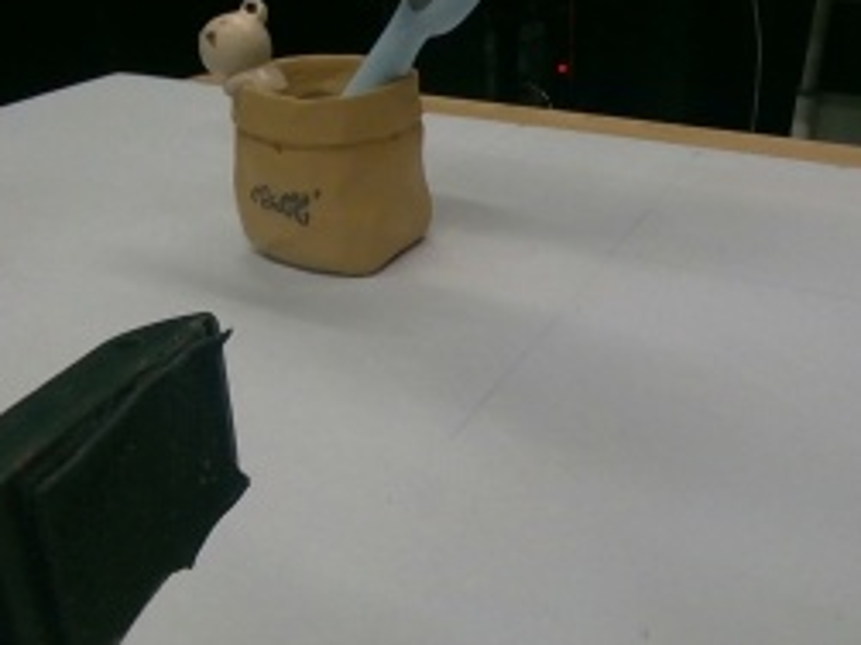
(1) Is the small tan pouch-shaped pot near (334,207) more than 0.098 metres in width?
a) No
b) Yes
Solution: a
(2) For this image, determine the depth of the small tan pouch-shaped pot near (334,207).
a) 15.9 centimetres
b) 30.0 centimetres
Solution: b
